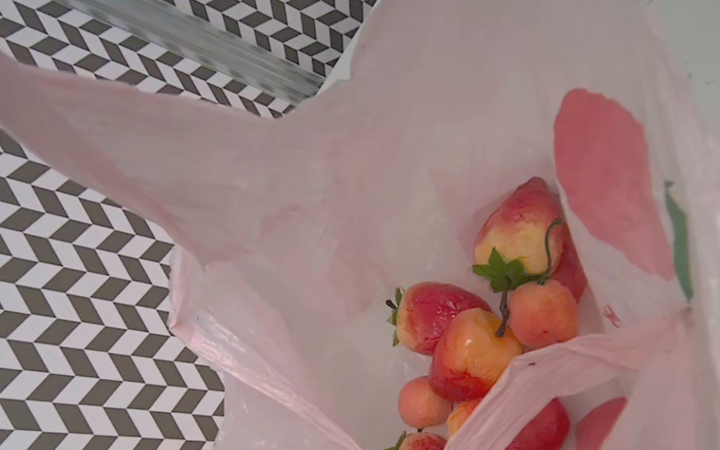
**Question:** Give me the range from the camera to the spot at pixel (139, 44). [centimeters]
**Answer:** 67.2

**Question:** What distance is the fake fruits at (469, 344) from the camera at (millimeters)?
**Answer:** 301

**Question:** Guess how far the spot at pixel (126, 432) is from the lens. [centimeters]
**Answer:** 47.6

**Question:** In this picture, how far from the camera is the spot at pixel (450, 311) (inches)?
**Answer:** 12.8

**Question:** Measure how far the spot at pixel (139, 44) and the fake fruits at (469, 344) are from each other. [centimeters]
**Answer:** 53.9

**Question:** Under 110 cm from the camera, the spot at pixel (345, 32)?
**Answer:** Yes.

